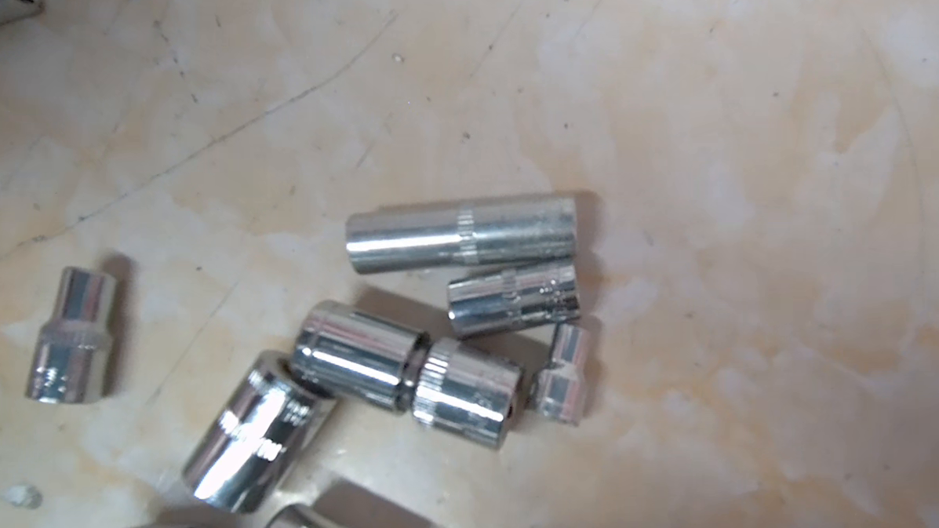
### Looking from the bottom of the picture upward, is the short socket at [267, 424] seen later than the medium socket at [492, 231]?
no

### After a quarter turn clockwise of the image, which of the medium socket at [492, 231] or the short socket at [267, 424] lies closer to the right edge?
the medium socket

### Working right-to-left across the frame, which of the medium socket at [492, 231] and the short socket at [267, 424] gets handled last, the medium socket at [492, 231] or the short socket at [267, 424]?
the short socket

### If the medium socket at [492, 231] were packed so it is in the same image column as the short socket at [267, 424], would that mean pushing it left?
yes

